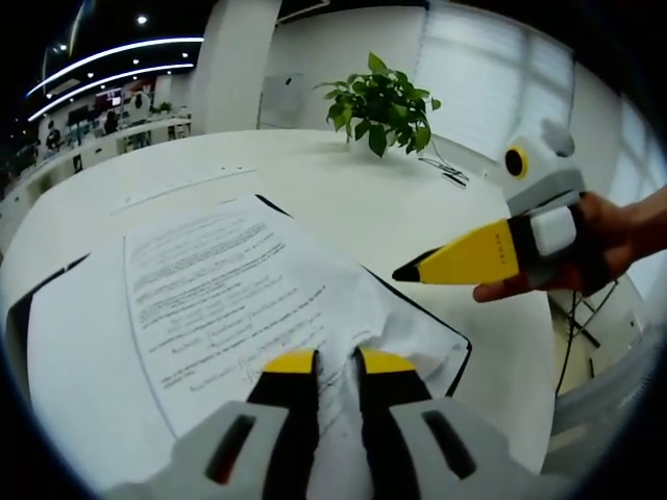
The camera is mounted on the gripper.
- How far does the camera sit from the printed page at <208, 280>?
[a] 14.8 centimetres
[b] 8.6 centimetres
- a
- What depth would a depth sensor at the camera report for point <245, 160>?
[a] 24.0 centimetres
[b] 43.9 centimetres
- b
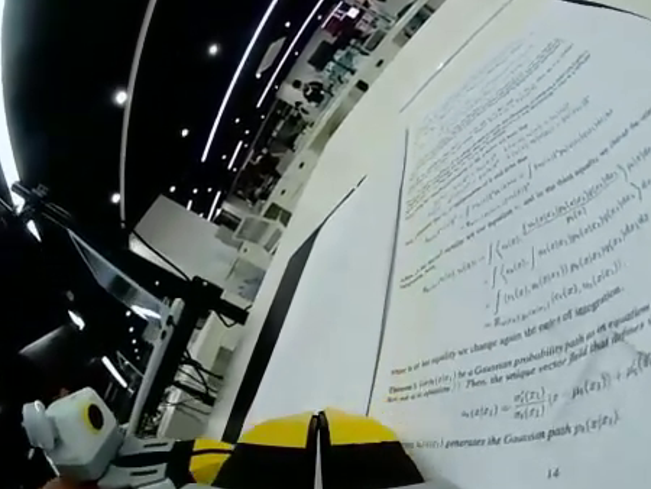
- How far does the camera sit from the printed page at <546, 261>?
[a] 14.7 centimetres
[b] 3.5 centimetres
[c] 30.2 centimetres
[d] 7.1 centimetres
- d
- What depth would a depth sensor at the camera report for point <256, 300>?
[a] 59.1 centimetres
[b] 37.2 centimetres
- a
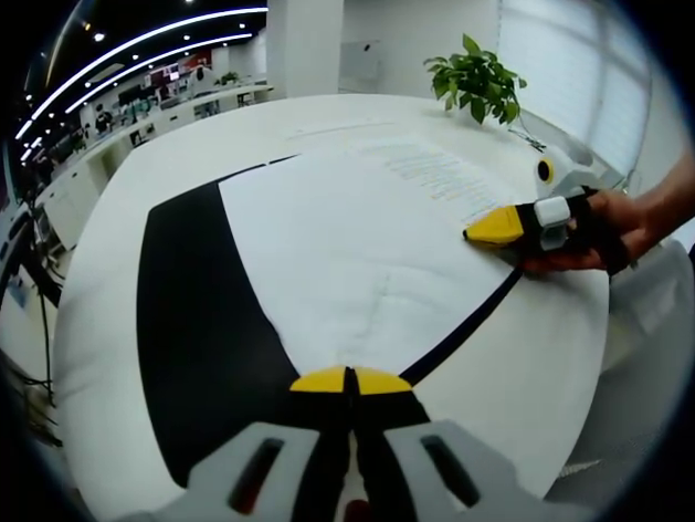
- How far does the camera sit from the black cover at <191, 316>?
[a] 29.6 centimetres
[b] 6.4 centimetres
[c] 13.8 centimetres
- c
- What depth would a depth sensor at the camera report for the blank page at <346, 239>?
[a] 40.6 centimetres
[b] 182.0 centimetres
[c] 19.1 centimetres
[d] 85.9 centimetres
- c
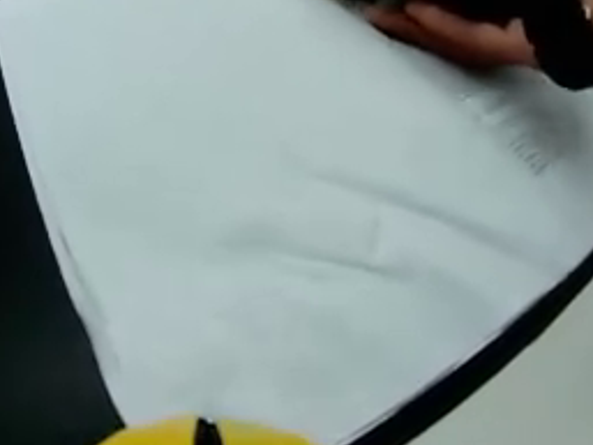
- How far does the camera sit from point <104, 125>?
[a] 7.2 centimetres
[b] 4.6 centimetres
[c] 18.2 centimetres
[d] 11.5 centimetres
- c
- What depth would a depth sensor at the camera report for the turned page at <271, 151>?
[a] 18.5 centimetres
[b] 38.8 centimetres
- a
